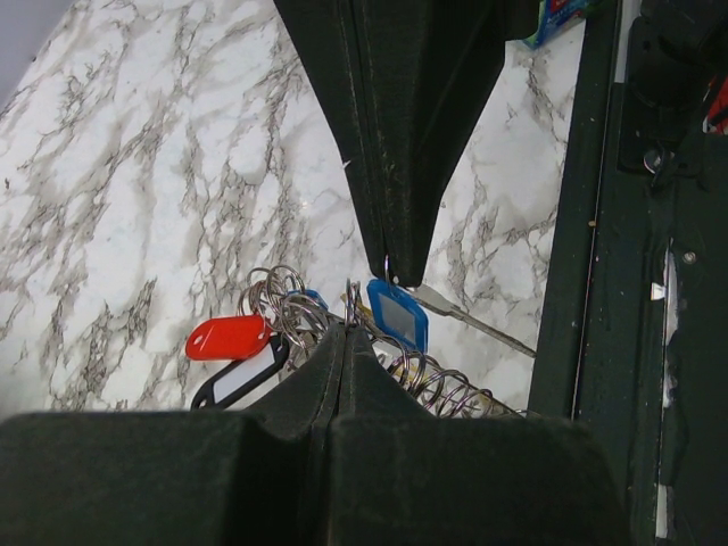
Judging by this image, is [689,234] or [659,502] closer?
[659,502]

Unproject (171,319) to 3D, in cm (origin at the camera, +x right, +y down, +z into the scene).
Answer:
(-19.4, 4.0, 43.9)

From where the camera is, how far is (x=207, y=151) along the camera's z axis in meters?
0.508

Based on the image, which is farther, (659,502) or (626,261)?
(626,261)

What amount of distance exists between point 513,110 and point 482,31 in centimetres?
39.1

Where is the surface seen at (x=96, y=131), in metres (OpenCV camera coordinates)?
(-0.336, -0.182, 0.546)

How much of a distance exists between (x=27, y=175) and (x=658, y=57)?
69.6 centimetres

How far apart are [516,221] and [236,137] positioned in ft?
1.067

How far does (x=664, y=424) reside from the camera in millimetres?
344

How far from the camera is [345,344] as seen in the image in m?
0.123

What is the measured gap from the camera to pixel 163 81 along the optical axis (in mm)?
562

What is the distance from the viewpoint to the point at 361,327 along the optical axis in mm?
143

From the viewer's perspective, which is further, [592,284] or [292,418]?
[592,284]

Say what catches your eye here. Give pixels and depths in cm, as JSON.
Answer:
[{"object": "blue tag", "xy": [398, 314], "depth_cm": 14.0}, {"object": "silver key", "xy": [471, 323], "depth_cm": 39.5}, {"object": "red tag", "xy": [228, 337], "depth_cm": 19.6}, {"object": "black tag", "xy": [241, 380], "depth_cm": 18.2}]

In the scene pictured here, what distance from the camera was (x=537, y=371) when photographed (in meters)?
0.375

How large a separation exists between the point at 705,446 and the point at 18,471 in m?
0.429

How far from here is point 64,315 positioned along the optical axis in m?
0.457

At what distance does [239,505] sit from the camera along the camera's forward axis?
3.8 centimetres
